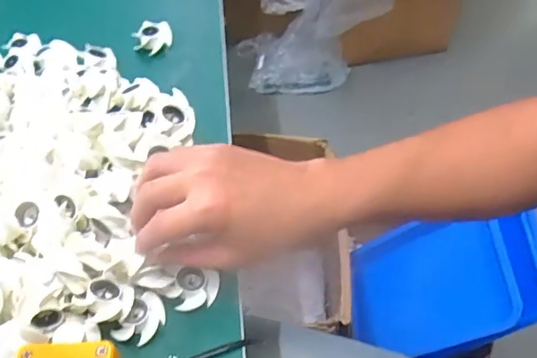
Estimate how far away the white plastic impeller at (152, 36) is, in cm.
60.1
